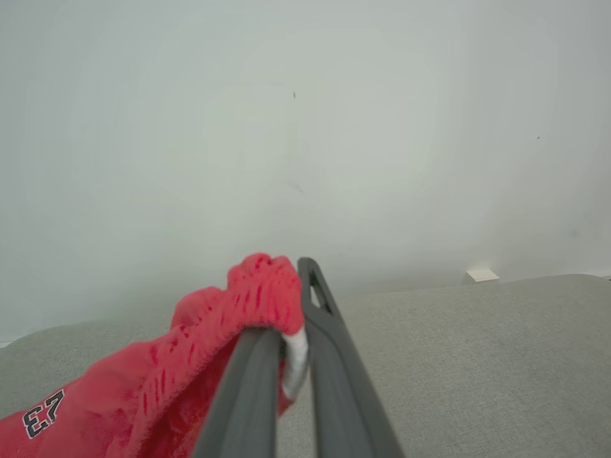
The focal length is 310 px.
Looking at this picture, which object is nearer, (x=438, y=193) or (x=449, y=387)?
(x=449, y=387)

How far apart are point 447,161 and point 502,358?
1.318 ft

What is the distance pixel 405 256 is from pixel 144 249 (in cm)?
57.4

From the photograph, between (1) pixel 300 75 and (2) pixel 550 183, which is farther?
(2) pixel 550 183

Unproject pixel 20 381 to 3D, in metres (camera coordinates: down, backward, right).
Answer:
(0.163, -0.294, -0.304)

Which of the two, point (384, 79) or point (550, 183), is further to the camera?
point (550, 183)

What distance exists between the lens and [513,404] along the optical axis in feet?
1.090

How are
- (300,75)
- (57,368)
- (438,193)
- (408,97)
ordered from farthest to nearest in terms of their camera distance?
(438,193), (408,97), (300,75), (57,368)

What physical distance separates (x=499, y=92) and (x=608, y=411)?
1.771ft

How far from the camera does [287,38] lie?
1.545 feet

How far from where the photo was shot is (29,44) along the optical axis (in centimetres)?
38.1

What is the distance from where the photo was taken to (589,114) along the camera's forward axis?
694 mm

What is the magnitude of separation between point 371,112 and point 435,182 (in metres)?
0.220

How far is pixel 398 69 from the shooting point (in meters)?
0.540

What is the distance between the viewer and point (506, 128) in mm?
654

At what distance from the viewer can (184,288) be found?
0.630 m

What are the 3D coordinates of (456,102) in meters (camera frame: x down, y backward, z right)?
(-0.234, -0.597, 0.280)

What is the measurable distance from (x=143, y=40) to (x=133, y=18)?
27mm

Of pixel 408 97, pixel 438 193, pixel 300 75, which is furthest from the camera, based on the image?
pixel 438 193

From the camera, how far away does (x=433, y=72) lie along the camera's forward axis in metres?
0.558

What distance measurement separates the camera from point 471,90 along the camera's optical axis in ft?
1.945

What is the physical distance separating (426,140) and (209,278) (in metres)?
0.512

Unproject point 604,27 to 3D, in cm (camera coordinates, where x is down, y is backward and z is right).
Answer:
(-38.8, -60.3, 57.5)
